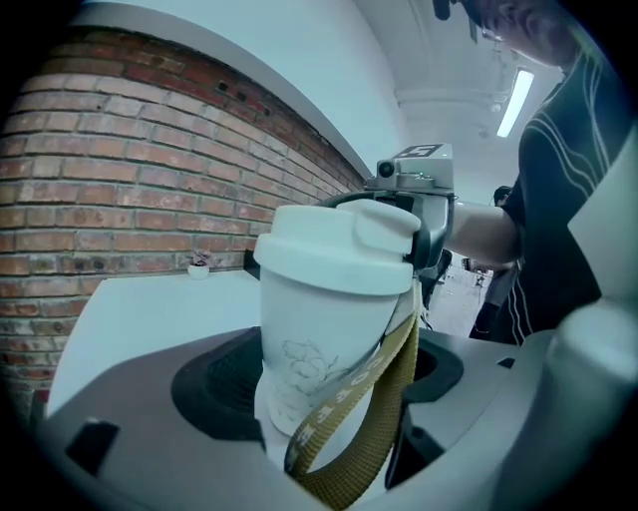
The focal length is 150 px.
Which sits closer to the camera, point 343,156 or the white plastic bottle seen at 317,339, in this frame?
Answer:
The white plastic bottle seen at 317,339 sits closer.
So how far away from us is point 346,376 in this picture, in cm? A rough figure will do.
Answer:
I'd estimate 7 centimetres.
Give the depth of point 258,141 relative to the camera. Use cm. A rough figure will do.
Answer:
I'd estimate 45 centimetres.
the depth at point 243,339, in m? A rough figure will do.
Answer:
About 0.07 metres.
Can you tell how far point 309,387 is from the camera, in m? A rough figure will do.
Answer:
Maybe 0.07 metres.
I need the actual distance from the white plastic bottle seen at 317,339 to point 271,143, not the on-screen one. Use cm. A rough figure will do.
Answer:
Around 67 centimetres.
